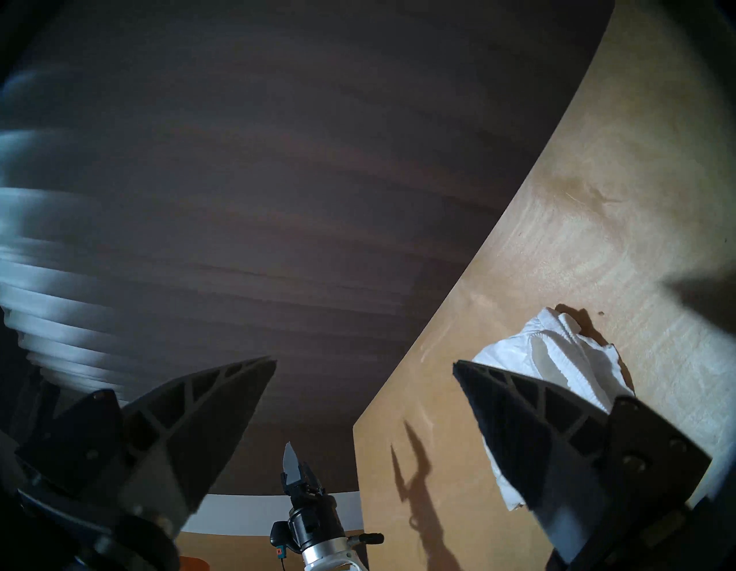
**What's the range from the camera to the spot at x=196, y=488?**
62 mm.

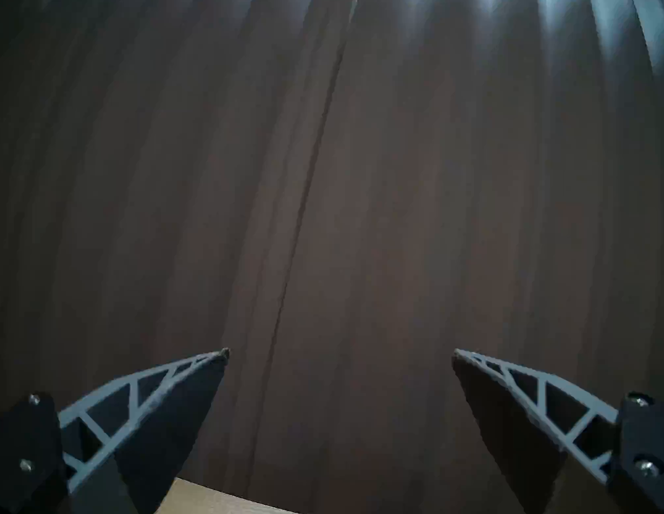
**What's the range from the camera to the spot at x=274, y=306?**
806 mm.

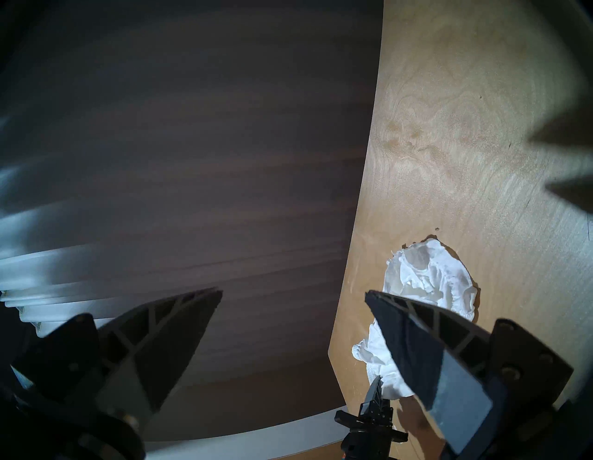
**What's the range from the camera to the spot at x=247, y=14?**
563 mm.

